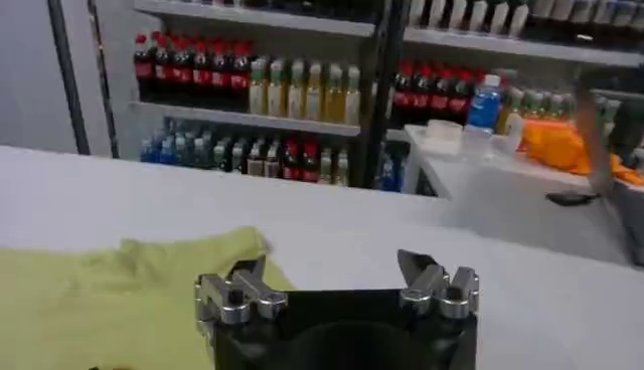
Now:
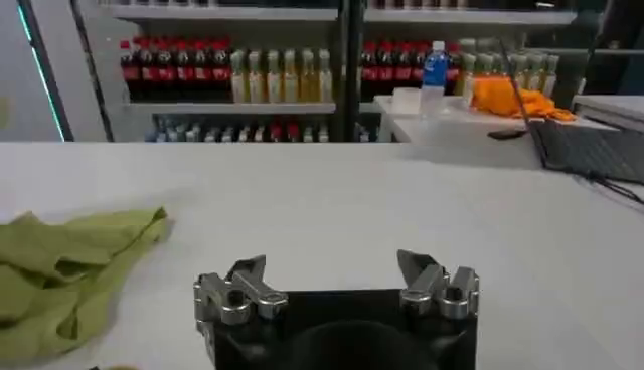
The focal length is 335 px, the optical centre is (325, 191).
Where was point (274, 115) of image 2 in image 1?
[292, 131]
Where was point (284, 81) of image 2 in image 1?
[306, 97]
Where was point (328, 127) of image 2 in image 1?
[349, 150]
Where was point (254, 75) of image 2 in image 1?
[274, 86]
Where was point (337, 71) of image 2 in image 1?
[366, 92]
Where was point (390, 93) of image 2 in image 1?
[424, 123]
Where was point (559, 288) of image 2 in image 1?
out of view
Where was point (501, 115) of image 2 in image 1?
[557, 168]
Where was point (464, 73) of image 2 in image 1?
[508, 109]
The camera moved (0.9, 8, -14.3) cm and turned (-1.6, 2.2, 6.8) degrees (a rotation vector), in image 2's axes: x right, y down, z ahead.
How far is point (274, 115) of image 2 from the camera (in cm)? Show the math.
In image 1: (292, 131)
Lens distortion: small
Corrected for the turn = (292, 131) rotated by (1.6, -2.2, -6.8) degrees = (271, 126)
Parallax in y = 126 − 115 = 11 px
Pixels from centre = 126 − 191 = -65 px
Depth = (focal length × move down − pixels from centre × move ahead) ÷ parallax = (335 × 8 − (-65) × (-14.3)) ÷ 11 = (2680 − 929.5) ÷ 11 = 1750.5 ÷ 11 = 159.1 cm
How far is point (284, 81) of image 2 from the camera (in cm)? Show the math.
In image 1: (306, 97)
Lens distortion: small
Corrected for the turn = (306, 97) rotated by (1.6, -2.2, -6.8) degrees = (281, 90)
Parallax in y = 90 − 81 = 9 px, too small to triangulate
Estimated depth ≈ 138.9 cm
